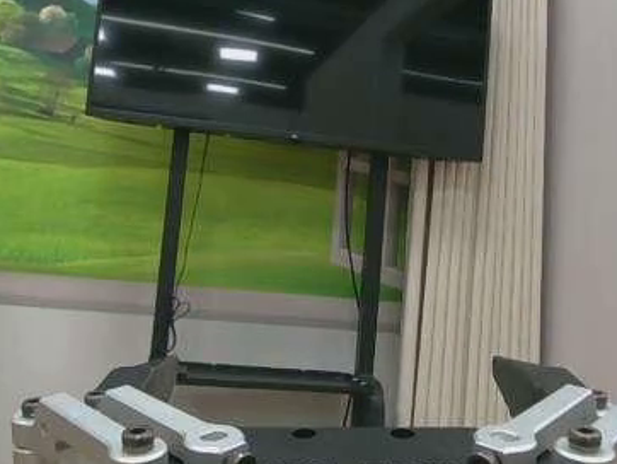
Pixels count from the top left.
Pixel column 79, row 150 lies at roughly 1.75 m from the camera.
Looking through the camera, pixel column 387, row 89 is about 1.64 m away.
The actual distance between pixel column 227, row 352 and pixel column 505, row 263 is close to 0.77 m.
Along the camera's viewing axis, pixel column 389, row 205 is 1.88 m out.
